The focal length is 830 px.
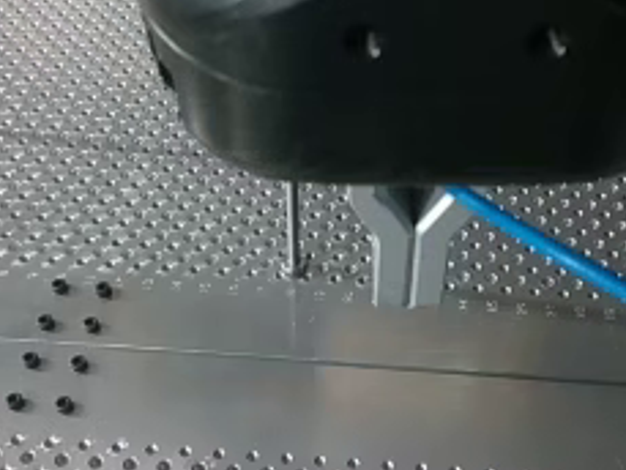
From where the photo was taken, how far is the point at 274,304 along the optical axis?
57.1 centimetres

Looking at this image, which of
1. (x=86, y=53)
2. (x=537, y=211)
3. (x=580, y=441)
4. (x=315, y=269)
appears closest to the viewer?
(x=580, y=441)

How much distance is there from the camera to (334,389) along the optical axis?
1.722 feet

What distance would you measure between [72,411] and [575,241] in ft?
1.210

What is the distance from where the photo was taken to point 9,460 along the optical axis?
1.618ft

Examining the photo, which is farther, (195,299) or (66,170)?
(66,170)

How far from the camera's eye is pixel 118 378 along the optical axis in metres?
0.531

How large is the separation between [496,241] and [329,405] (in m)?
0.186

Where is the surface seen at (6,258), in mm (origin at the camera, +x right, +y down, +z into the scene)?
(-216, 16, 598)

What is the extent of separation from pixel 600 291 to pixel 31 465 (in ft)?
1.264

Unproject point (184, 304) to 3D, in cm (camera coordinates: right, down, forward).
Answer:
(-8.8, 4.8, 57.1)

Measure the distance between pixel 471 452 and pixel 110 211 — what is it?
0.317 meters

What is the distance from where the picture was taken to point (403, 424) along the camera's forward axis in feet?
1.665

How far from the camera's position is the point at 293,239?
56.9 centimetres

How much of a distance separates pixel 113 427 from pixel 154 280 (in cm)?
11.6

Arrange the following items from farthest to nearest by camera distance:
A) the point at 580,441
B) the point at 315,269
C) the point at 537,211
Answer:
the point at 537,211 > the point at 315,269 > the point at 580,441

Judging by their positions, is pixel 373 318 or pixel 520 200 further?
pixel 520 200

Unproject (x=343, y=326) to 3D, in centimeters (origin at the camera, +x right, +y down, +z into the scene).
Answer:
(2.0, 6.2, 55.8)

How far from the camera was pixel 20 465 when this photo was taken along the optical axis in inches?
19.31

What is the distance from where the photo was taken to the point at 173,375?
532 millimetres

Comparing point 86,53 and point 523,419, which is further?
point 86,53

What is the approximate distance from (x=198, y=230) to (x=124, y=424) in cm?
16.3

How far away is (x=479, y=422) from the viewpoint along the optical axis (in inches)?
20.05
